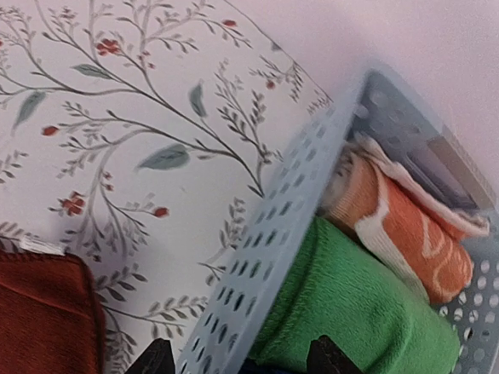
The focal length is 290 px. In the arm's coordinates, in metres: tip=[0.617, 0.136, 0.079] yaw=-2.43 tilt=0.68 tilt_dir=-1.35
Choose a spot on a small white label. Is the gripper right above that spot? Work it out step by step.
Small white label: at (34, 244)
Spot straight below the gripper: (218, 331)
Offset right in the picture ~ -0.094 m
Offset up in the picture ~ 0.038 m
Picture right, in the arm's axes = (cos(yaw), sin(yaw)) = (cos(-2.43), sin(-2.43)) = (-0.757, -0.653)
Picture up, in the arm's axes = (-sin(yaw), cos(yaw)) = (0.653, -0.757)
Move = offset right * picture right + offset up * picture up = -0.094 * (-0.757, -0.653) + 0.038 * (0.653, -0.757) = (0.096, 0.033) m
New position = tip + move = (0.617, 0.136) + (0.096, 0.033) = (0.713, 0.169) m
Length of the move = sqrt(0.096**2 + 0.033**2) = 0.102 m
Lined up (within 0.02 m)? 0.102 >= 0.02, so no
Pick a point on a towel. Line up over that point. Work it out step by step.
Towel: at (339, 293)
Spot straight below the gripper: (218, 331)
Offset right in the picture ~ 0.061 m
Offset up in the picture ~ 0.012 m
Picture right, in the arm's axes = (cos(yaw), sin(yaw)) = (cos(-2.43), sin(-2.43)) = (-0.757, -0.653)
Picture up, in the arm's axes = (-sin(yaw), cos(yaw)) = (0.653, -0.757)
Move = offset right * picture right + offset up * picture up = 0.061 * (-0.757, -0.653) + 0.012 * (0.653, -0.757) = (-0.038, -0.049) m
New position = tip + move = (0.617, 0.136) + (-0.038, -0.049) = (0.579, 0.087) m
Length of the move = sqrt((-0.038)**2 + (-0.049)**2) = 0.062 m
Lined up before the move (within 0.02 m)? 0.062 >= 0.02, so no
